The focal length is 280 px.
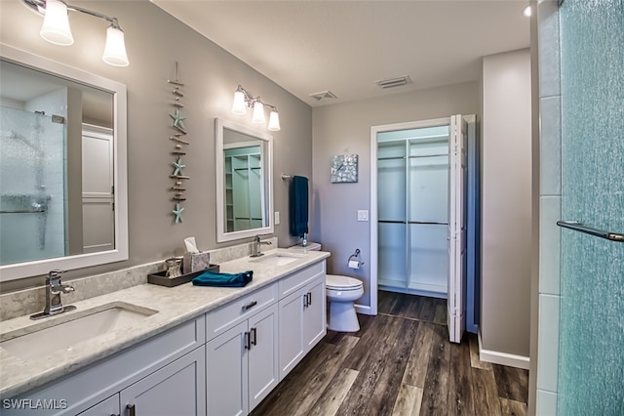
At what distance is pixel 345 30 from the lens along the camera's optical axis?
1.98 metres

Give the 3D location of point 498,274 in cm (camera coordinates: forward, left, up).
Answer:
(231, -153, -55)

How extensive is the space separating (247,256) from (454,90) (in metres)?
2.64

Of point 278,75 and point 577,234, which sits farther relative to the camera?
point 278,75

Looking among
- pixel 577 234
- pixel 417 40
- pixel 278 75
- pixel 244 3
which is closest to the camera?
pixel 577 234

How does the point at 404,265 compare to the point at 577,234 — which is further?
the point at 404,265

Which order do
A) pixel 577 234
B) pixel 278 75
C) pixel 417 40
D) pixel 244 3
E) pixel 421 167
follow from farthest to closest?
1. pixel 421 167
2. pixel 278 75
3. pixel 417 40
4. pixel 244 3
5. pixel 577 234

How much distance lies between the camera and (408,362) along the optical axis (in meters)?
2.32

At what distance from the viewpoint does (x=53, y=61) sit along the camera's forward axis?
127 cm

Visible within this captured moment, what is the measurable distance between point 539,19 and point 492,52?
170 centimetres

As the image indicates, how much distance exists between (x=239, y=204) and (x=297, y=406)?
59.6 inches

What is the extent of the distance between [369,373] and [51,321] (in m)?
1.99

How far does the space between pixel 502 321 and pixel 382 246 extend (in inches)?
79.6

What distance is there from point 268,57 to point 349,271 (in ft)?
8.00

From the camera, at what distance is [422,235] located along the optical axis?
3.96 metres

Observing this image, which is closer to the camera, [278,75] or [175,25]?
[175,25]

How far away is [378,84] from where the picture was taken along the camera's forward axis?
2914 millimetres

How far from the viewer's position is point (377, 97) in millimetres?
3254

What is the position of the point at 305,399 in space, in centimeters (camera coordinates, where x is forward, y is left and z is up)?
(186, 4, -127)

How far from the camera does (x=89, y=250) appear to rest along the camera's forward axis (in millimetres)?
1387

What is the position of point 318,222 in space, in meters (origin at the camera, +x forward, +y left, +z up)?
(3.57, -0.08, -0.18)

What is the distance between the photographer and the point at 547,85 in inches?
34.6

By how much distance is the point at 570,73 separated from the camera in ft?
2.68
